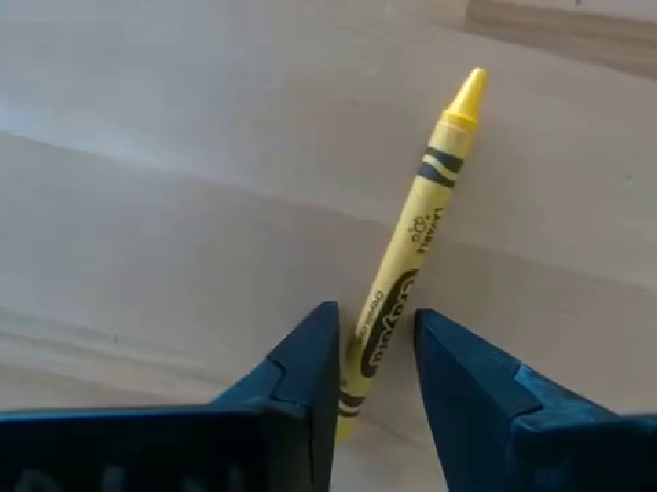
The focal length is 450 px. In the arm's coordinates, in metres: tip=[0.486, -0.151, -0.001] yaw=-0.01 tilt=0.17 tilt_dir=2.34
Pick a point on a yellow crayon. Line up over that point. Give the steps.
Yellow crayon: pixel (410, 248)
Going straight down, the gripper lands at: (388, 323)
Error right in the image ≈ 0.005 m
Error up in the image ≈ 0.020 m
Image right, in the arm's axes = (cos(yaw), sin(yaw)) = (cos(-0.01), sin(-0.01)) = (1.000, -0.010)
Image up, in the arm's axes = (-sin(yaw), cos(yaw)) = (0.010, 1.000)
Move = error right · image right + error up · image up = 0.005 · (1.000, -0.010) + 0.020 · (0.010, 1.000) = (0.005, 0.020) m
Goal = tip + move = (0.486, -0.151) + (0.005, 0.020) = (0.491, -0.131) m
Distance to move = √(0.005² + 0.020²) = 0.021 m
Lined up already (within 0.02 m)? 0.021 ≥ 0.02, so no
